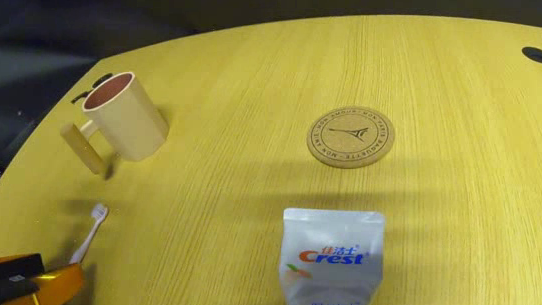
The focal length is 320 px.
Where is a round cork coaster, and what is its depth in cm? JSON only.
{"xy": [350, 134], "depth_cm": 33.7}
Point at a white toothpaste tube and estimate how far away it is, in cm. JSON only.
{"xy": [333, 239], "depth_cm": 13.3}
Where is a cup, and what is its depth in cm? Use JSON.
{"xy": [119, 112], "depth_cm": 31.0}
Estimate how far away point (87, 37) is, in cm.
54.3
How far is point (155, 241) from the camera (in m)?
0.29
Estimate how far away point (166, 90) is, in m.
0.47
